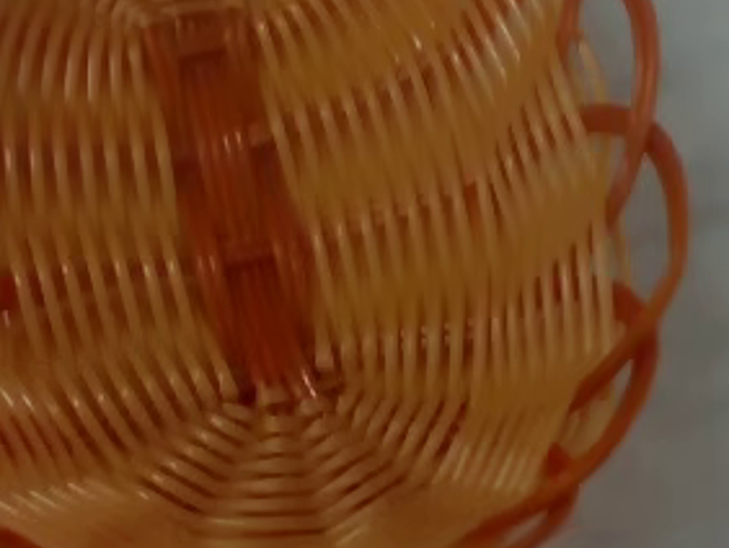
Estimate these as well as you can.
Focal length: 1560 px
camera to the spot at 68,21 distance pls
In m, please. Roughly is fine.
0.26m.
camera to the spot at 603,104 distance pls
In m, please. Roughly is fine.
0.22m.
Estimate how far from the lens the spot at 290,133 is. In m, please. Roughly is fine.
0.26m.
